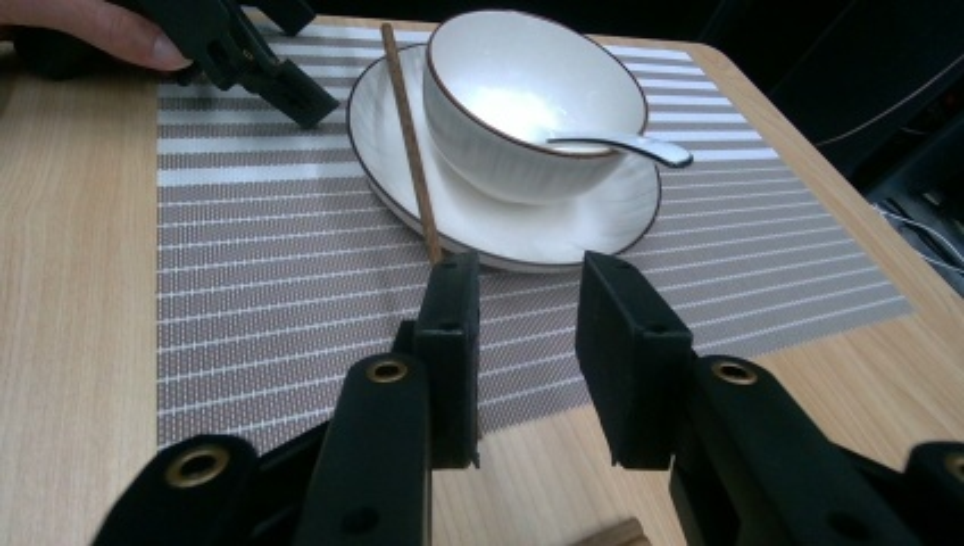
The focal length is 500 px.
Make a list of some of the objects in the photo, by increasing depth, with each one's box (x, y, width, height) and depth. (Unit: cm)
metal spoon: [546, 132, 147, 36]; 20.0 cm
striped placemat: [157, 25, 752, 425]; 22.5 cm
wooden chopstick: [380, 23, 63, 243]; 23.5 cm
white bowl: [423, 11, 225, 194]; 27.4 cm
white plate: [348, 46, 314, 227]; 28.8 cm

